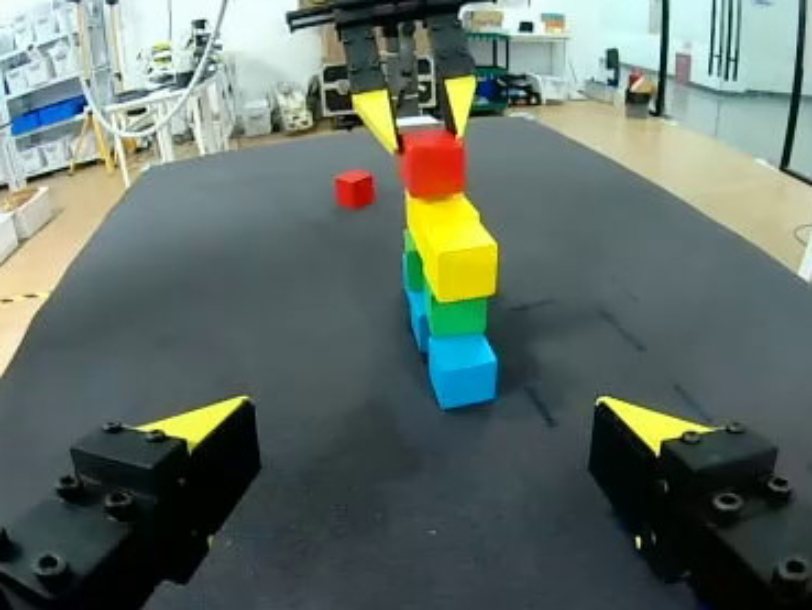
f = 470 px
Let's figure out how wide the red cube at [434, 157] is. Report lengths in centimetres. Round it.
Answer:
The true width of the red cube at [434, 157] is 4 cm.
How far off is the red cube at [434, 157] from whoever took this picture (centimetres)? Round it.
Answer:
The z-distance from the camera to the red cube at [434, 157] is 25 cm.
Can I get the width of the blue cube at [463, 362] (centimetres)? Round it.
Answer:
In reality, the blue cube at [463, 362] is 3 cm wide.
